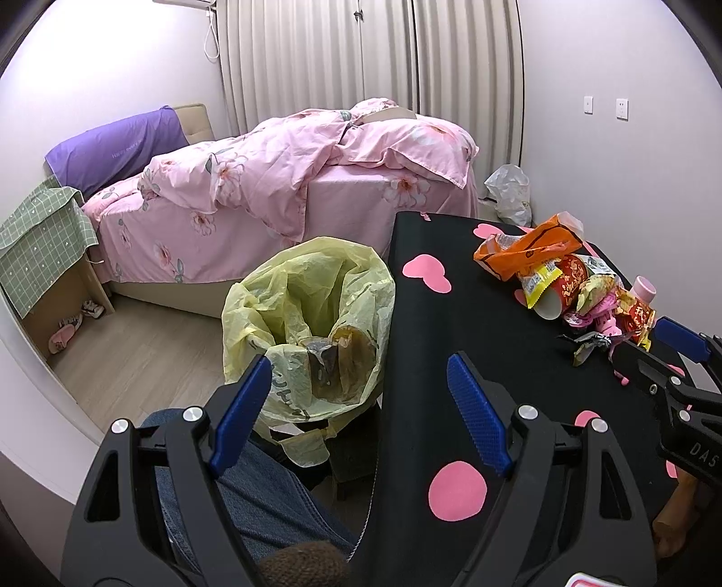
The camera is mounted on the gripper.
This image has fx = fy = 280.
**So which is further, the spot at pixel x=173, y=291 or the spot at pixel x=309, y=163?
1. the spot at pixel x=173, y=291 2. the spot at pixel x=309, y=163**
1

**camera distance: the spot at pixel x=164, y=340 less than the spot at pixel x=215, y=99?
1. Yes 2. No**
1

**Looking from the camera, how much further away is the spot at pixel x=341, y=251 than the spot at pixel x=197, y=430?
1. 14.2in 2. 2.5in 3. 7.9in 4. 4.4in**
1

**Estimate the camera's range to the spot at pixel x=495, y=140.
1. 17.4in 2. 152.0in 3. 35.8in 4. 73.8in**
4

